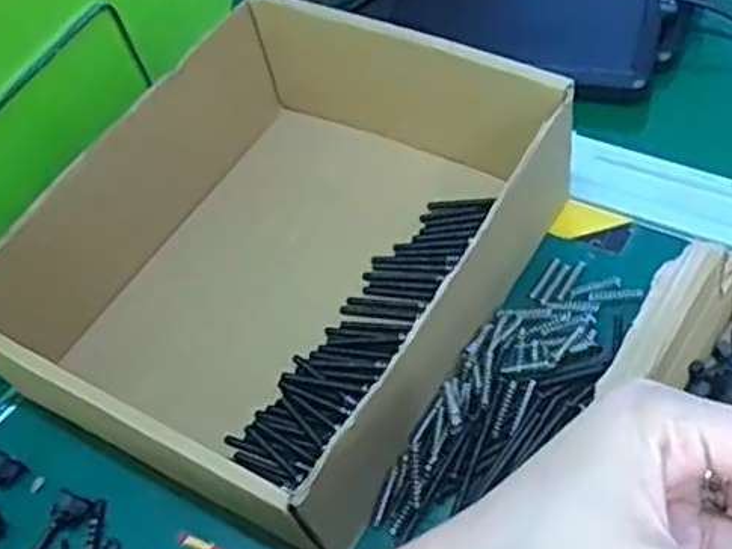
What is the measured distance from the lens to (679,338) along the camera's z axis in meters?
0.307

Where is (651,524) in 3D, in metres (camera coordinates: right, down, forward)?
(0.067, 0.059, 0.191)

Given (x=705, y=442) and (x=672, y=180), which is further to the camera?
(x=672, y=180)

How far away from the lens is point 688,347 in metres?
0.314

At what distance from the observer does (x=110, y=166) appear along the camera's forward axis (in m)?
0.398

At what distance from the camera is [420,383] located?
12.70 inches

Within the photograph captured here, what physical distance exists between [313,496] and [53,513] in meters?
0.135

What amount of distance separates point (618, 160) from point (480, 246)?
0.139m

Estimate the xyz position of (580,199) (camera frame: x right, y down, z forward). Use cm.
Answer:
(10.4, -3.6, 40.4)

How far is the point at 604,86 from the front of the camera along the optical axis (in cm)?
43.2

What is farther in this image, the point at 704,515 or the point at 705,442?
the point at 704,515

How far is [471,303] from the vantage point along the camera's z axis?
1.100 feet

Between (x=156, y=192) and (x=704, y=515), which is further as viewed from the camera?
(x=156, y=192)

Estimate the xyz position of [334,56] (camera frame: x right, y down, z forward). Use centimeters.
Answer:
(-1.5, -11.2, 44.9)

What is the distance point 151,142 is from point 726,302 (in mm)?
265

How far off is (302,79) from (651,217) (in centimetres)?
19.4

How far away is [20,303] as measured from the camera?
1.266 ft

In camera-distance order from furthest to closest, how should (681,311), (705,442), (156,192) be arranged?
(156,192), (681,311), (705,442)

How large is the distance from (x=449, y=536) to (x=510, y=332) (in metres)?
0.166

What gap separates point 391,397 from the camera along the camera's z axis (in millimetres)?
299

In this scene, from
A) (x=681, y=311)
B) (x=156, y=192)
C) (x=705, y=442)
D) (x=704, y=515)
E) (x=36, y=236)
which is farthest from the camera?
(x=156, y=192)

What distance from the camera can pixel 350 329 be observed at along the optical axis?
0.388 metres

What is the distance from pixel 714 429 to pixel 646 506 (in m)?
0.025
